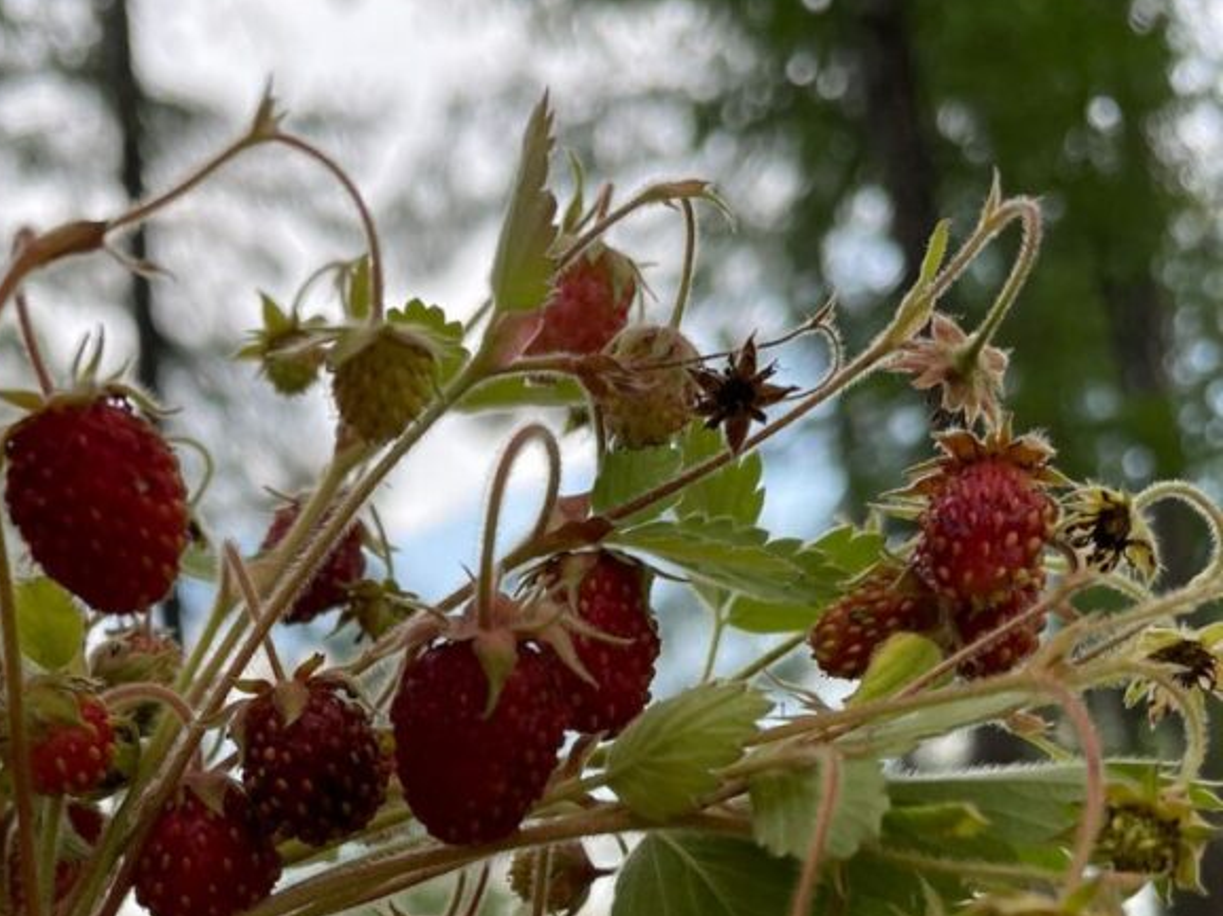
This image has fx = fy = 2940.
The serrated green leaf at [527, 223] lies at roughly 19.9 centimeters from the camera.
